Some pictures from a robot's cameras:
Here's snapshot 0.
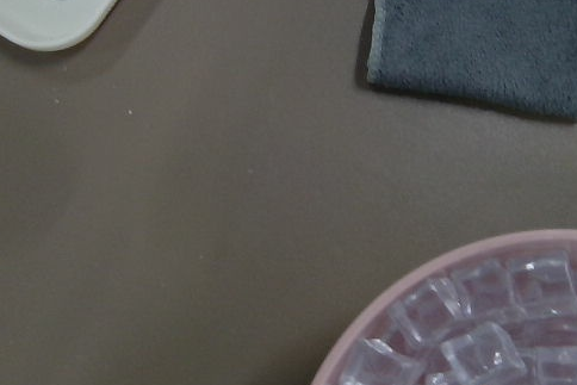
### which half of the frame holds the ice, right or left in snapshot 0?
Right

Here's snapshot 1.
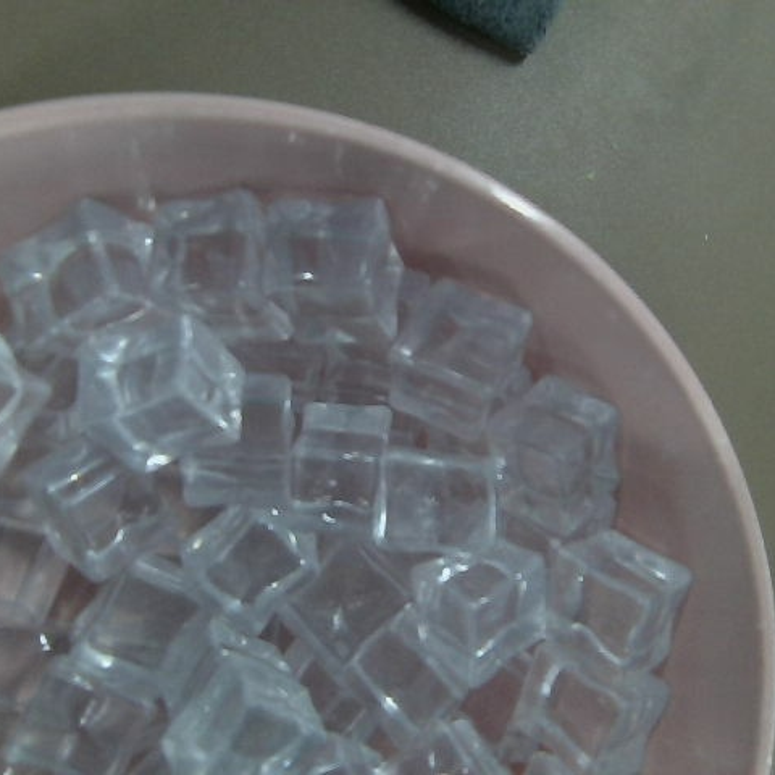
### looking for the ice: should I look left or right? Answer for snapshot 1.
Left

